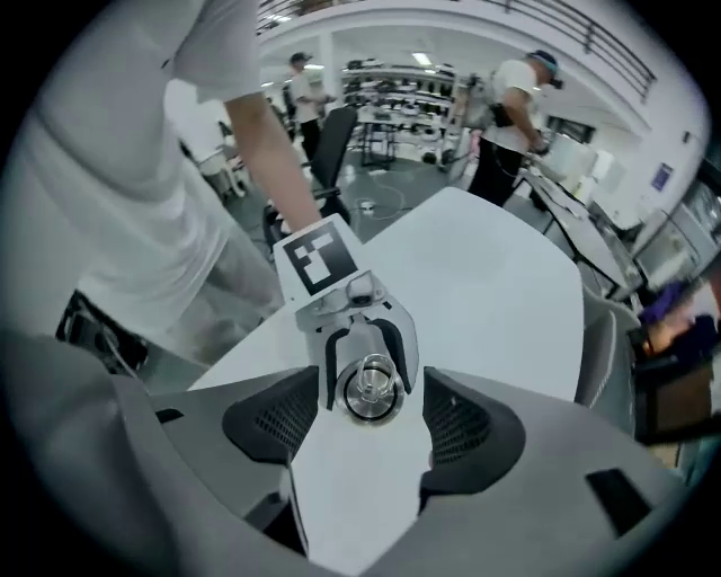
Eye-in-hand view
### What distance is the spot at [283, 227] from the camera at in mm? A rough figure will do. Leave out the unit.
777

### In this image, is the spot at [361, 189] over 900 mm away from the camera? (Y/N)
Y

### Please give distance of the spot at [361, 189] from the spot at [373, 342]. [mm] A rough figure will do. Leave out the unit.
2218

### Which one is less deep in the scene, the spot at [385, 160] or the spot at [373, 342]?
spot at [373, 342]

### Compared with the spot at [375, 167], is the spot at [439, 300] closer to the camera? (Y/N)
Y

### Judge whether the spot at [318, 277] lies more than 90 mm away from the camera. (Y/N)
Y

